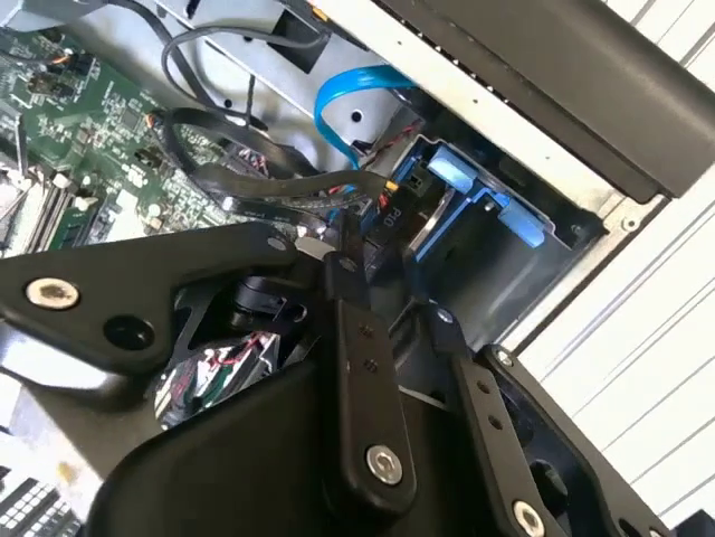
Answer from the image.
Input: What's the z-distance of the surface at (457, 403) from the camera? Answer in millimeters. Tell me briefly.
Output: Approximately 88 millimeters.
Input: Is the surface at (363, 376) further back in the scene than the surface at (562, 275)?
Output: no
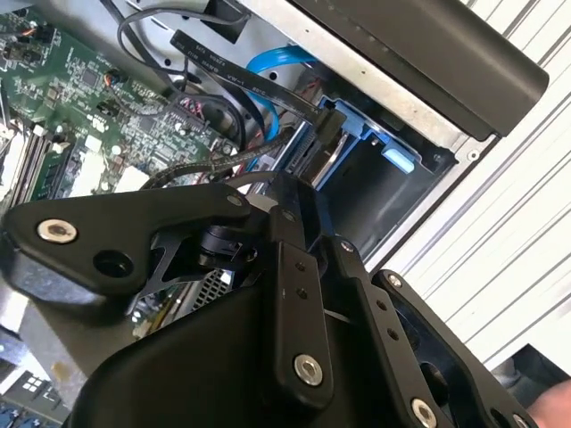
Input: What's the z-distance of the black connector @ (326, 125) from the camera? Answer in millimeters. Tell me briefly.
Output: Approximately 141 millimeters.
Input: Is the surface at (417, 377) further back in the scene than the surface at (502, 28)?
Output: no
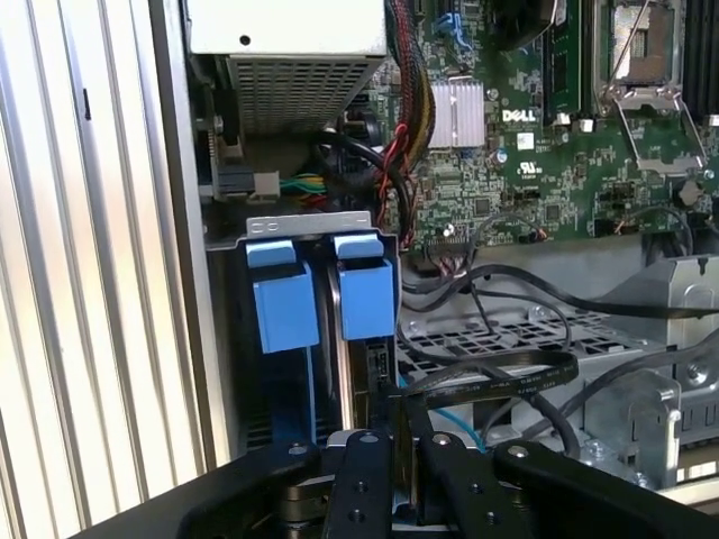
Input: What's the z-distance of the disk @ (365, 297) from the camera? Answer in millimeters. Tell me briefly.
Output: Approximately 163 millimeters.
Input: Is the surface at (671, 167) further back in the scene than the surface at (62, 308)?
Output: yes
